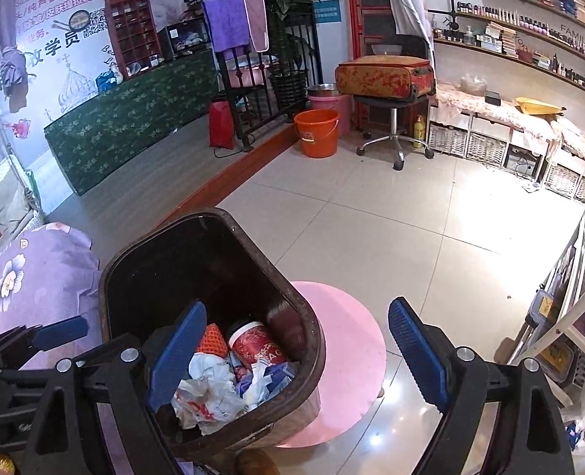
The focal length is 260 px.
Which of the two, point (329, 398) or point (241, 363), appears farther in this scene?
point (241, 363)

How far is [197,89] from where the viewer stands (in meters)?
2.314

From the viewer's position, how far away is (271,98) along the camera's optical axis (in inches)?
69.12

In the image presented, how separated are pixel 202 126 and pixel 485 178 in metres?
2.336

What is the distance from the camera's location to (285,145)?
1764mm

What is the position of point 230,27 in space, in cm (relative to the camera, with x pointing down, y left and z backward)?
(-113.8, 35.0, -104.1)

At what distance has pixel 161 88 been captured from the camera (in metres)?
1.995

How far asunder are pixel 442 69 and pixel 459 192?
0.949 metres

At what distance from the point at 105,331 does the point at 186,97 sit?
2711mm

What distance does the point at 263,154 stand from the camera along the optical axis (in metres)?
1.626

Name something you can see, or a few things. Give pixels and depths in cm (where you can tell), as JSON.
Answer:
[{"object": "orange bucket", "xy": [317, 133], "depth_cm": 149.5}, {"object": "red paper cup", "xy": [255, 347], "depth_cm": 42.0}, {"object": "swivel stool", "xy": [395, 123], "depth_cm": 141.5}, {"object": "purple flowered bed cover", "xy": [31, 281]}, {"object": "dark brown trash bin", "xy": [298, 298], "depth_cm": 21.9}, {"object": "pink round stool", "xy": [340, 361], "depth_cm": 44.5}]

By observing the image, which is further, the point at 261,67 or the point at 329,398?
the point at 261,67

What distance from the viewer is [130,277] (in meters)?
0.322

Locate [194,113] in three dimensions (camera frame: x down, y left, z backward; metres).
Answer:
(-1.301, 1.048, -2.394)

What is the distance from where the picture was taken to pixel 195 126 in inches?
88.09

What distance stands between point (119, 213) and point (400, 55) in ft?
6.444

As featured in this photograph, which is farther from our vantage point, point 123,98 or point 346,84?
point 123,98

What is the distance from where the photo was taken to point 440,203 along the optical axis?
113.9cm
